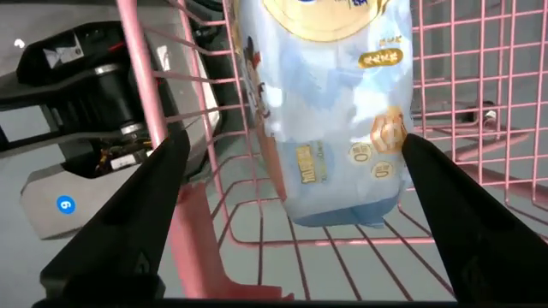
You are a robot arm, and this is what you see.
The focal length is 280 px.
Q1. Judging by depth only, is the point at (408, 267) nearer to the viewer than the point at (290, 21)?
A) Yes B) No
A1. B

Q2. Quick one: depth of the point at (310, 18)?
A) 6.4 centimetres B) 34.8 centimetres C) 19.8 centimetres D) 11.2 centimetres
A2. D

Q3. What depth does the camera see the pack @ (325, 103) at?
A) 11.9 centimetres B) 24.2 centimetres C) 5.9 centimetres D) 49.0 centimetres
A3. A

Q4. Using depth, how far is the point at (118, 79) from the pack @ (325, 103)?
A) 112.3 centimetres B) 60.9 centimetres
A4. B

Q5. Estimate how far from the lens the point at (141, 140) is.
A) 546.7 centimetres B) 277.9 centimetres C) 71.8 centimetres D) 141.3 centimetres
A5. C

